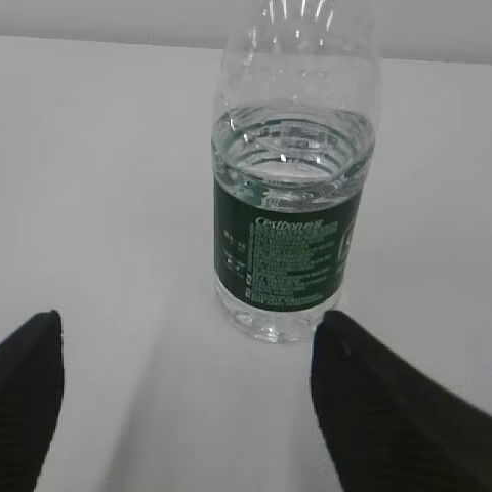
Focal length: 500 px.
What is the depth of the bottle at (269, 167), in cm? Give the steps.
Physical span ≈ 5.6 cm
Endpoints: (213, 164), (367, 174)
Span in pixels = sqrt((367 - 213)^2 + (174 - 164)^2) = 154 px
Depth = focal length * physical span / span in pixels = 500 * 5.6 / 154 = 18.2 cm
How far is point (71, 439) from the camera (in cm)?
19.9
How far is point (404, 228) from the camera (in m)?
0.283
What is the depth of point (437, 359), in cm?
21.8
